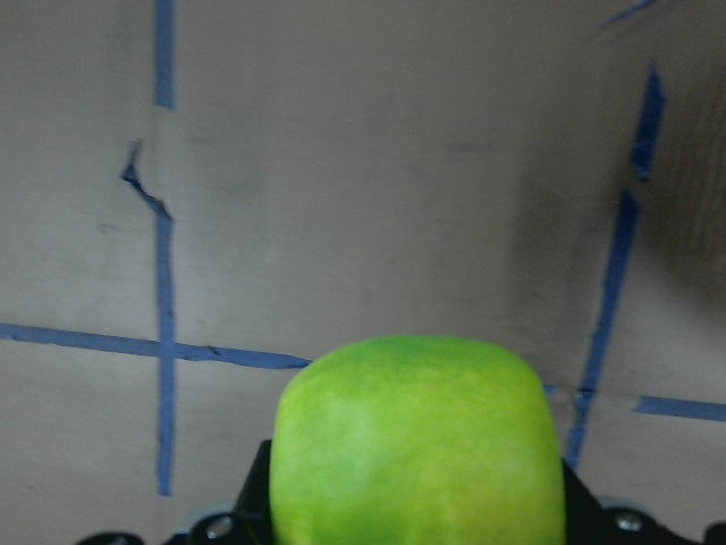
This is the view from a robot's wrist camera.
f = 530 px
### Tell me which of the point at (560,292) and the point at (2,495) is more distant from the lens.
the point at (2,495)

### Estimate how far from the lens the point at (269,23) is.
roughly 9.9 in

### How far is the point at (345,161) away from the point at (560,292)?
roughly 5.1 in

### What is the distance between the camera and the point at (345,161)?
roughly 10.5 in

